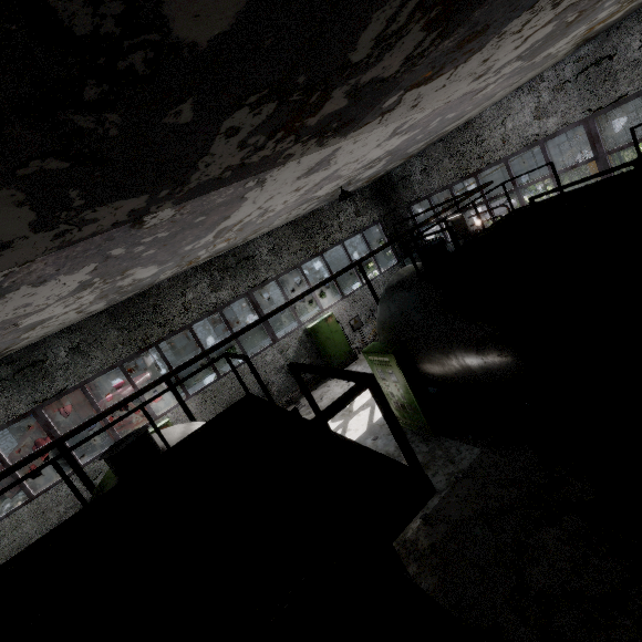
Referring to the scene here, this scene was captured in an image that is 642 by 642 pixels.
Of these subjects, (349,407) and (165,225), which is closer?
(165,225)

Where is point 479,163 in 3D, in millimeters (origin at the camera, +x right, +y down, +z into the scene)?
(6206, -6170, 13628)

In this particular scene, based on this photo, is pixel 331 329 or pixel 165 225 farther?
pixel 331 329

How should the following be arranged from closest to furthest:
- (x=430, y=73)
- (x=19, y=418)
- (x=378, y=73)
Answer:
(x=378, y=73), (x=430, y=73), (x=19, y=418)

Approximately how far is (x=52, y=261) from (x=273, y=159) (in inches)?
131

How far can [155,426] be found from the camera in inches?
189

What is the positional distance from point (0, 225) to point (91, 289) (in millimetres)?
5247

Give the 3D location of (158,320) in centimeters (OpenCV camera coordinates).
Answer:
(-595, -4, 1308)

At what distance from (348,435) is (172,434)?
223 inches

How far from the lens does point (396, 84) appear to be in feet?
15.6

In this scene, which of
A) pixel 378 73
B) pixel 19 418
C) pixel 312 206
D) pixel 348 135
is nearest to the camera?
pixel 378 73

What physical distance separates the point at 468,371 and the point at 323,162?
5.32 metres

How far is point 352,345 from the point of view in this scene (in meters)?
16.9

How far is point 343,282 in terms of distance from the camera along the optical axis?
1574 inches

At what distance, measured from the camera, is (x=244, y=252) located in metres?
14.7

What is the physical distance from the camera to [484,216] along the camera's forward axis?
1445 inches

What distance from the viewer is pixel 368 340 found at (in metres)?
17.3

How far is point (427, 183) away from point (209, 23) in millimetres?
15641

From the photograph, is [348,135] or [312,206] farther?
[312,206]

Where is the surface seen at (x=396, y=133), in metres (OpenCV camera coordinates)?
(1.80, -4.44, 8.25)

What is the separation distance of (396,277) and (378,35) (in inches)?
274

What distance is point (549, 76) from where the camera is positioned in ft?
34.8

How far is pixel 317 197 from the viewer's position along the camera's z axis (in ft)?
40.5
